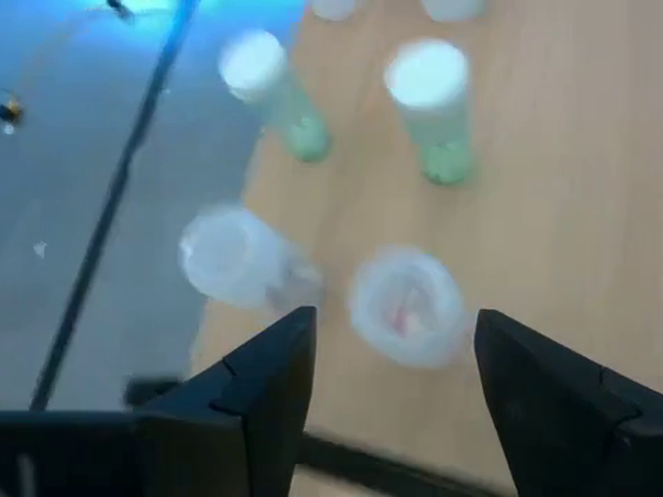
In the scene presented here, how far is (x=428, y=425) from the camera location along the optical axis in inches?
6.74

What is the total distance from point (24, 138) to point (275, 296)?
2.294 m

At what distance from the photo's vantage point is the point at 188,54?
1.824 meters

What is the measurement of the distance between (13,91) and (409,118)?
2.594 m

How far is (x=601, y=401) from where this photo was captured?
5.8cm

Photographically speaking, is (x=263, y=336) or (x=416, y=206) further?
(x=416, y=206)

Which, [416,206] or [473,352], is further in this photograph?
[416,206]

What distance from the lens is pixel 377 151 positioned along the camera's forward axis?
218 millimetres

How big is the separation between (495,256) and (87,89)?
2220 millimetres

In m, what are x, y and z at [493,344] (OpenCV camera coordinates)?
(0.033, 0.020, 0.090)

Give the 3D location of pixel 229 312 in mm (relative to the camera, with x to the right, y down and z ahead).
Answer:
(-48, 31, 216)

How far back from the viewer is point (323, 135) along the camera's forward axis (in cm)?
22.5

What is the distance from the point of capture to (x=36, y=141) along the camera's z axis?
1976mm

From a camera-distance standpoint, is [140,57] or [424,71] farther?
[140,57]

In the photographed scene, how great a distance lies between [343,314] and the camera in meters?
0.198

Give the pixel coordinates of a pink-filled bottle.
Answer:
[405, 304]

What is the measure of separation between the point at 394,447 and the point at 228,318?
9.6 centimetres

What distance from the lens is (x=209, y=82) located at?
68.04 inches
